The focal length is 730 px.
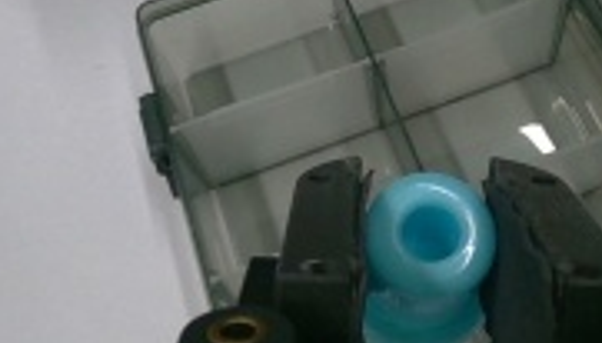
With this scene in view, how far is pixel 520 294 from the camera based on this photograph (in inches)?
3.26

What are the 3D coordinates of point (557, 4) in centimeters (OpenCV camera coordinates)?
(7.9, -5.1, 21.8)

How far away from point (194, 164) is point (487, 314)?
0.15 m

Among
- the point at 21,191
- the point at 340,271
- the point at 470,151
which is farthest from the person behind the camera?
the point at 21,191

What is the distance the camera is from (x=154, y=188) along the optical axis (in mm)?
256

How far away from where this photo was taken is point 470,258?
0.305 feet

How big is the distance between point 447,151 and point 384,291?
153 millimetres

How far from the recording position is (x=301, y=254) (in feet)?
0.26

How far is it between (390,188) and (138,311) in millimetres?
158

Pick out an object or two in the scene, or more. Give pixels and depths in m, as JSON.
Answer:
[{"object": "smoky grey plastic organiser box", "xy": [447, 48], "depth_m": 0.219}]

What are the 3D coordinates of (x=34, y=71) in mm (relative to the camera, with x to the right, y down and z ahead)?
(-102, -39, 286)

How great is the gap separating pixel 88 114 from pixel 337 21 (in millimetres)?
98

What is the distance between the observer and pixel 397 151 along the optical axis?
245mm

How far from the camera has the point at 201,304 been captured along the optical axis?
9.27 inches

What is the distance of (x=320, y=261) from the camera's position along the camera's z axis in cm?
7.9

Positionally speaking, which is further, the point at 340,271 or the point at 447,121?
the point at 447,121

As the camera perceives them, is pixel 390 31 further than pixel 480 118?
Yes

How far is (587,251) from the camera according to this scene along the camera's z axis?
7.5cm
